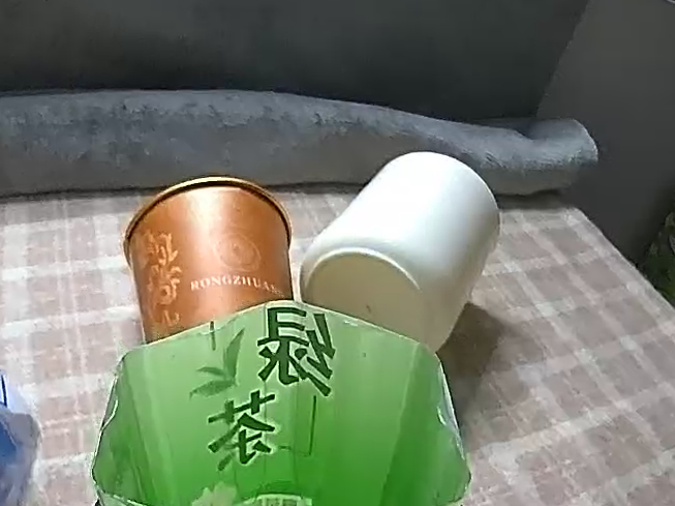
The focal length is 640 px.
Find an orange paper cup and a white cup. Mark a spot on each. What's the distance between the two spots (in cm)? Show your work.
Orange paper cup: pixel (208, 248), depth ≈ 22.6 cm
White cup: pixel (397, 262), depth ≈ 23.8 cm
Gap in the image plane ≈ 7.1 cm
Depth gap = 23.8 − 22.6 = 1.2 cm
Total distance = √(gap in the image plane² + depth gap²) = √(7.1² + 1.2²) = 7.2 cm
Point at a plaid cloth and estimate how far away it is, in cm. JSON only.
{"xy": [621, 453], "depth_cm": 27.1}
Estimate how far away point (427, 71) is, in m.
0.414
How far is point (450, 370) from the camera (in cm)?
29.4
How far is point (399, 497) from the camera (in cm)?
12.2
